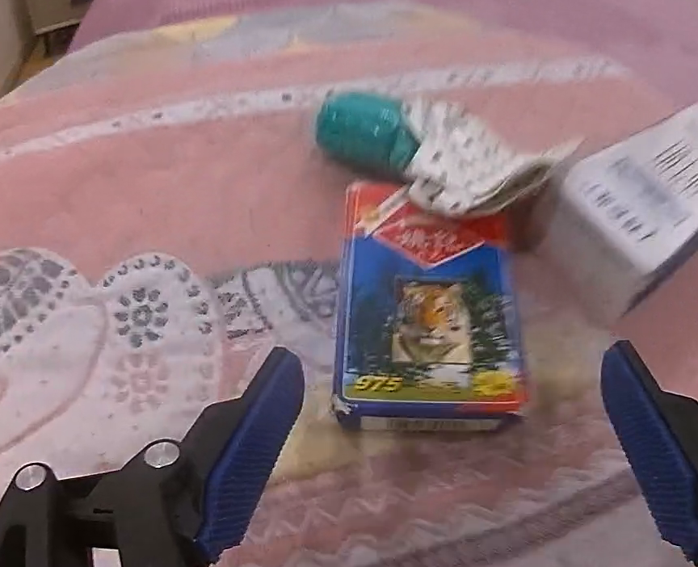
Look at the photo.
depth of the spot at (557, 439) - 15.1 centimetres
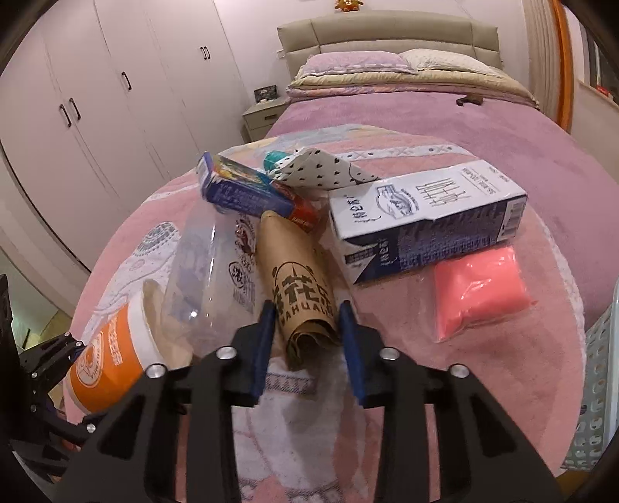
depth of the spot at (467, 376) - 5.9 centimetres
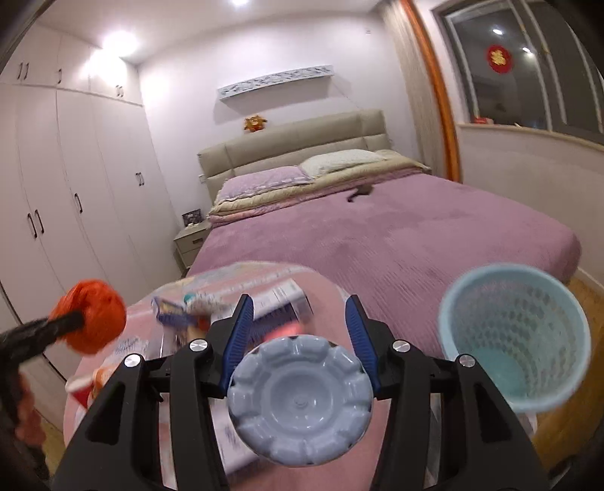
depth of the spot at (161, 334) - 26.5 centimetres
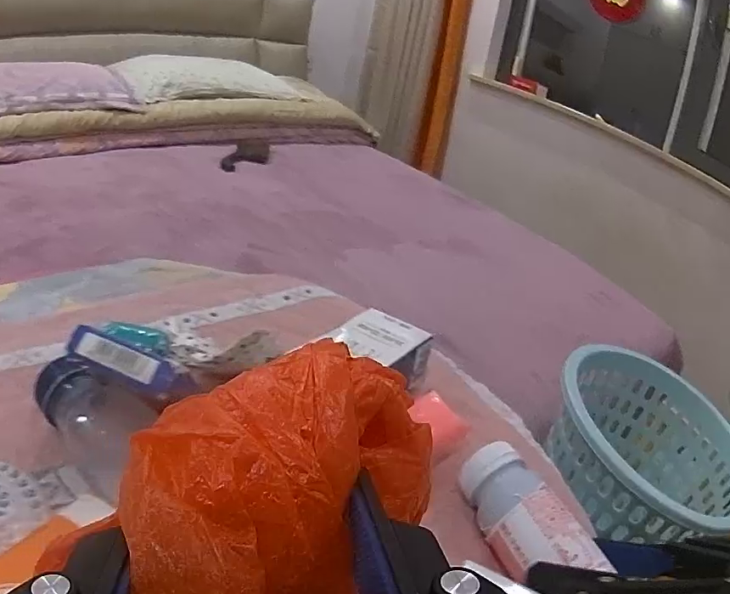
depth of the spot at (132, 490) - 8.1 centimetres
